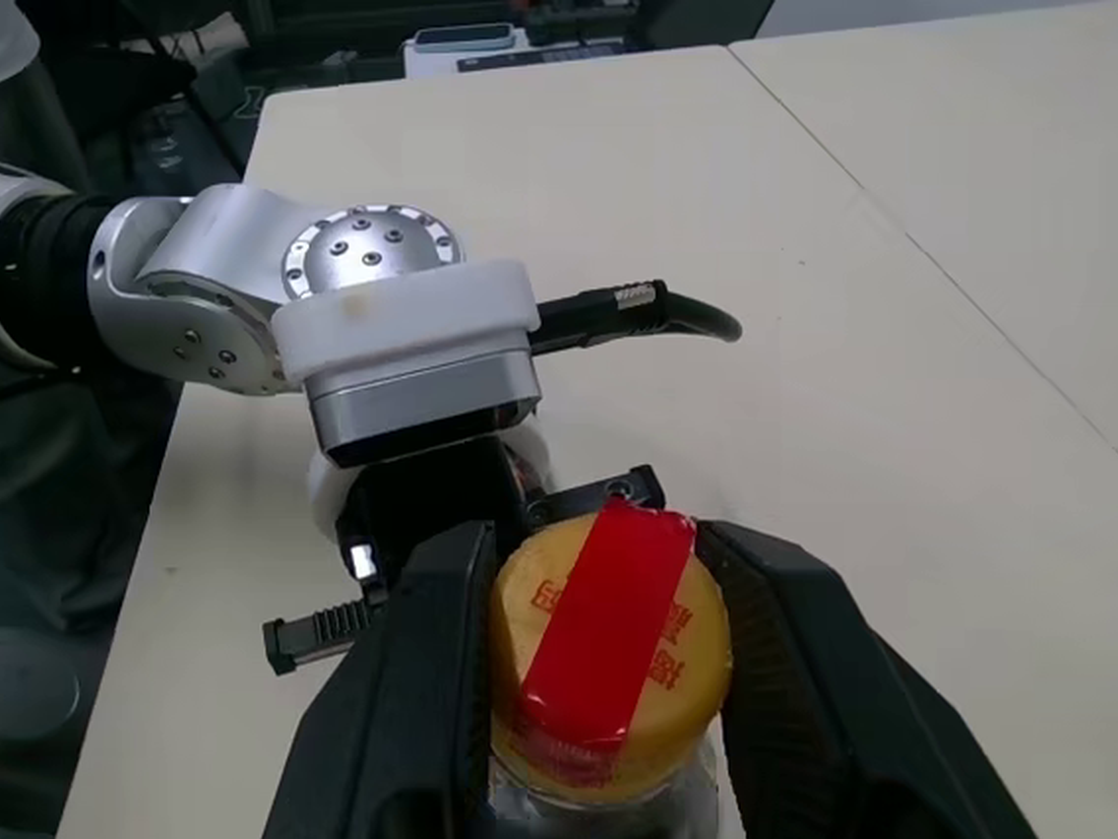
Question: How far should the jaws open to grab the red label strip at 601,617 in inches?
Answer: approx. 0.4 inches

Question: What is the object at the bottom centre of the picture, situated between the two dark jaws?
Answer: It is a clear container with a yellow lid that has a strip of red tape across it.

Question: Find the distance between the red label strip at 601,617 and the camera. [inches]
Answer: approx. 3.1 inches

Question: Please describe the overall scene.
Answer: A silver and black robotic arm extends from the left over a pale tabletop, with a cabled device mounted near its end. In the foreground, two dark jaws are positioned on either side of a container with a yellow lid and red tape. Dark, cluttered surroundings are visible beyond the edges of the table.

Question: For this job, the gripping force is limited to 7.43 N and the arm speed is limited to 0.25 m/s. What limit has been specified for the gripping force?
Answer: The gripping force is limited to 7.43 N.

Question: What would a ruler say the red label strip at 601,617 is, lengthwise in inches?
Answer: approx. 1.0 inches

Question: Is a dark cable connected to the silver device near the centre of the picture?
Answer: Yes, it is.

